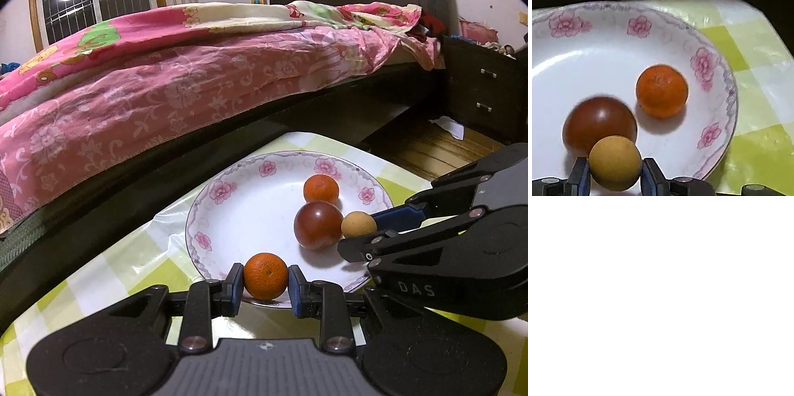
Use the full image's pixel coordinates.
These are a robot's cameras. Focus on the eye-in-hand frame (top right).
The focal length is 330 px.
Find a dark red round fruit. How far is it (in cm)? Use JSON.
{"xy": [600, 125], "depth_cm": 17.2}
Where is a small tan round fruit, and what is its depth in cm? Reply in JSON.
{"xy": [615, 162], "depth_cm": 13.7}
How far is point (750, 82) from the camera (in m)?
0.24
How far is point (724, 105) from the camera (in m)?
0.19
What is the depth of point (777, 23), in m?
0.34
